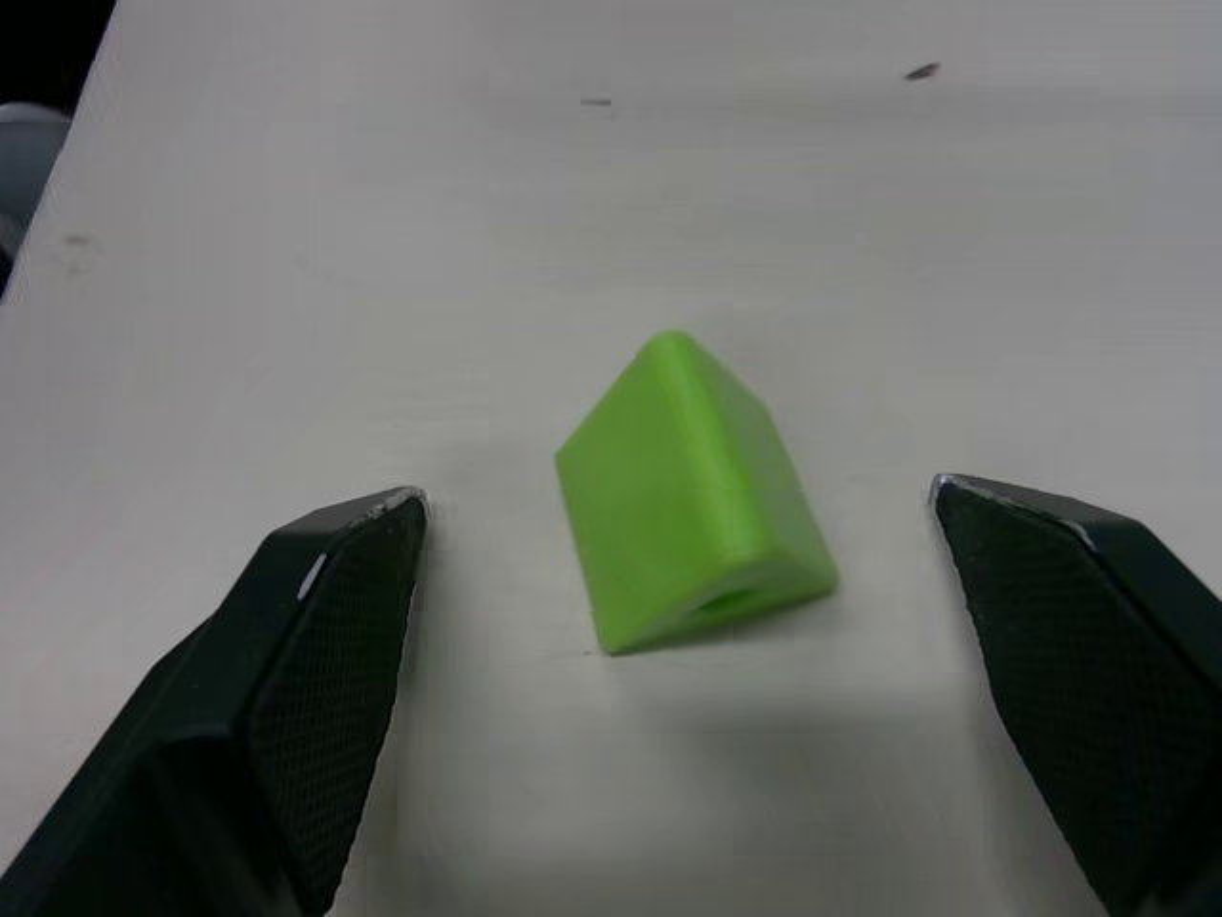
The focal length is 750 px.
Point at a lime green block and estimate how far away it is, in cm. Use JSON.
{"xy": [692, 493], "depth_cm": 7.6}
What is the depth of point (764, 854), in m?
0.084
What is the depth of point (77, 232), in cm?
12.3
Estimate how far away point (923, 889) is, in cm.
8.2
